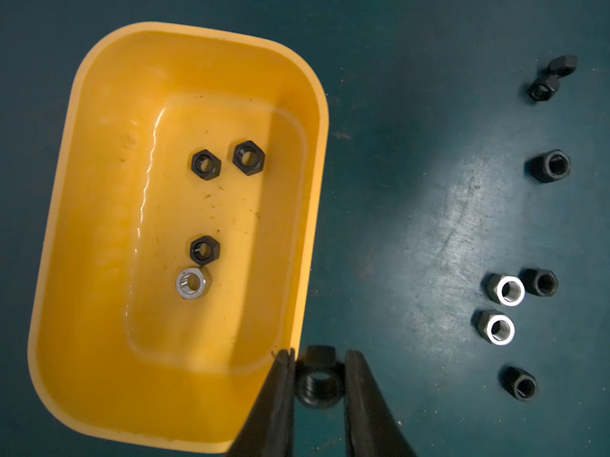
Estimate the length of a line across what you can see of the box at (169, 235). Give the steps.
Physical span ~ 16.5 cm
Opposite edges: (48, 217), (311, 258)
Apparent span = sqrt((311 - 48)**2 + (258 - 217)**2) = 266 px
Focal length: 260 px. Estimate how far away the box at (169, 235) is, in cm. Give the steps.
Depth = focal length * physical span / apparent span = 260 * 16.5 / 266 = 16.1 cm
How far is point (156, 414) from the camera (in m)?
0.172
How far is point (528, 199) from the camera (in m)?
0.229
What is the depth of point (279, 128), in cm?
22.4
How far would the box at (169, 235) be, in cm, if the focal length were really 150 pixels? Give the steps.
Depth = focal length * physical span / apparent span = 150 * 16.5 / 266 = 9.3 cm
